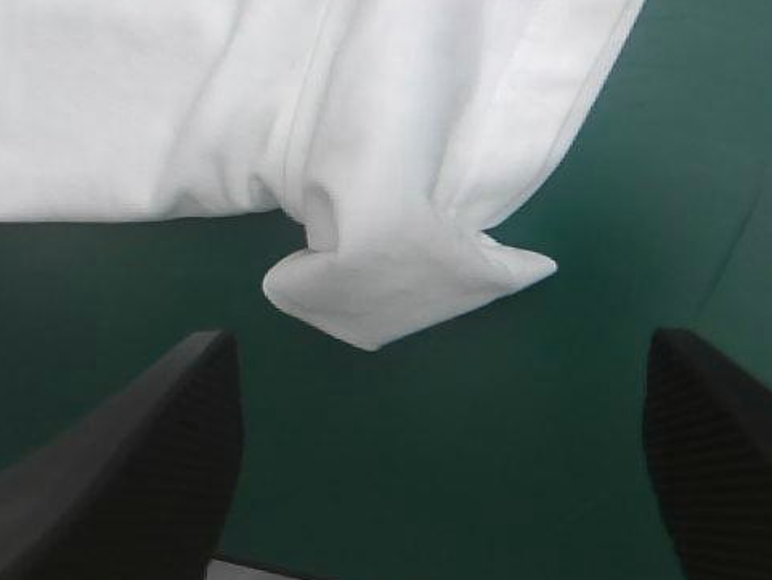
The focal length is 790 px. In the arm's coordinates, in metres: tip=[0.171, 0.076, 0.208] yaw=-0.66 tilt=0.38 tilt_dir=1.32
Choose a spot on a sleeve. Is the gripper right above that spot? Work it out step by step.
Sleeve: pixel (559, 24)
Where the gripper would land: (490, 288)
Gap right in the picture ≈ 0.018 m
Gap up in the picture ≈ 0.078 m
Picture right, in the arm's axes = (cos(yaw), sin(yaw)) = (cos(-0.66), sin(-0.66)) = (0.790, -0.613)
Picture up, in the arm's axes = (-sin(yaw), cos(yaw)) = (0.613, 0.790)
Move = gap right × picture right + gap up × picture up = 0.018 × (0.790, -0.613) + 0.078 × (0.613, 0.790) = (0.062, 0.051) m
Target = tip + move = (0.171, 0.076) + (0.062, 0.051) = (0.233, 0.127) m
Distance to move = √(0.062² + 0.051²) = 0.080 m
Lined up (within 0.02 m)? 0.080 ≥ 0.02, so no
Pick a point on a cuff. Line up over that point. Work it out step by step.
Cuff: pixel (400, 286)
Where the gripper would land: (490, 288)
Gap right in the picture ≈ -0.024 m
Gap up in the picture ≈ 0.000 m
Picture right, in the arm's axes = (cos(yaw), sin(yaw)) = (cos(-0.66), sin(-0.66)) = (0.790, -0.613)
Picture up, in the arm's axes = (-sin(yaw), cos(yaw)) = (0.613, 0.790)
Move = gap right × picture right + gap up × picture up = -0.024 × (0.790, -0.613) + 0.000 × (0.613, 0.790) = (-0.019, 0.015) m
Target = tip + move = (0.171, 0.076) + (-0.019, 0.015) = (0.152, 0.091) m
Distance to move = √((-0.019)² + 0.015²) = 0.024 m
Lined up before moving (within 0.02 m)? 0.024 ≥ 0.02, so no
